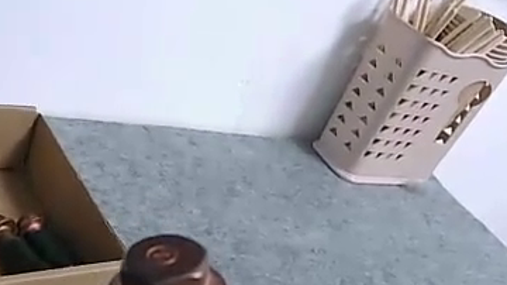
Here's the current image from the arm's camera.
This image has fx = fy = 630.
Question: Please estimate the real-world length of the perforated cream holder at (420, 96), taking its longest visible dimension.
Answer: ~19.3 cm

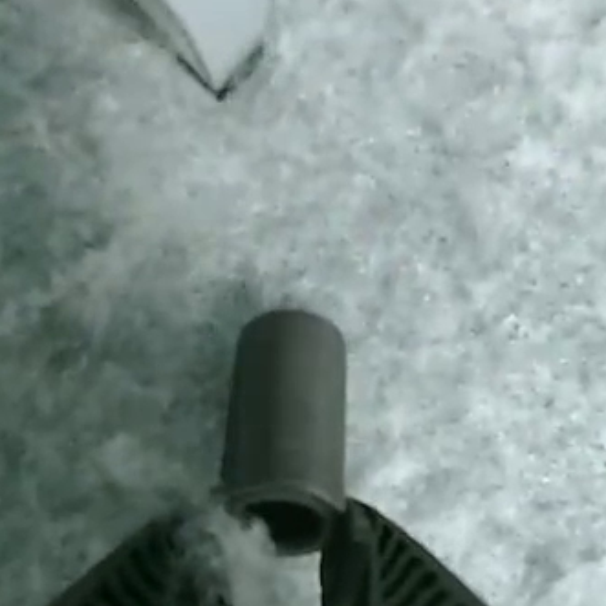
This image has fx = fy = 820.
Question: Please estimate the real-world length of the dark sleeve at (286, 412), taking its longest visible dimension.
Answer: ~3.6 cm

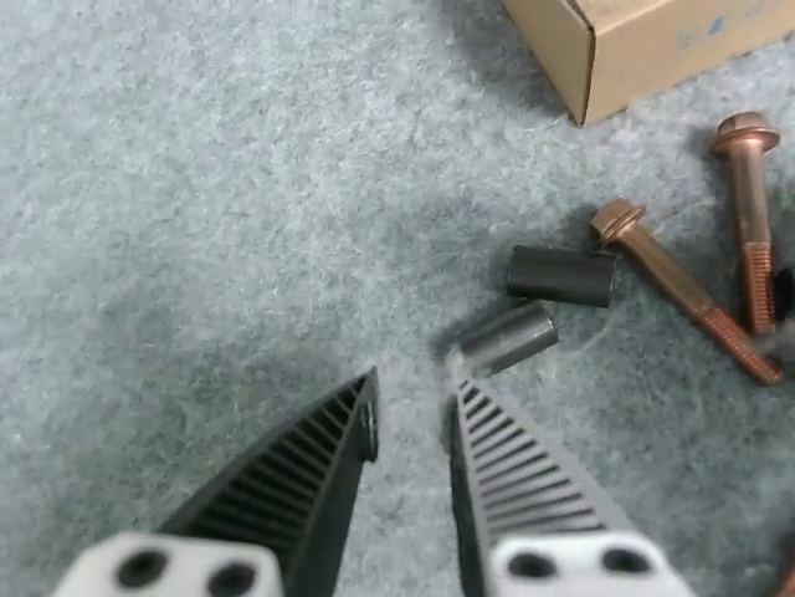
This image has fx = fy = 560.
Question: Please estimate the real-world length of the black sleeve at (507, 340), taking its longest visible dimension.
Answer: ~3.0 cm

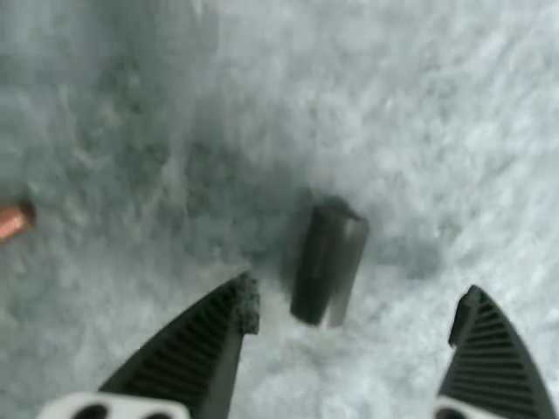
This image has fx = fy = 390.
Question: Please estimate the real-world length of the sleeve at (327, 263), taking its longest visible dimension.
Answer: ~3.9 cm

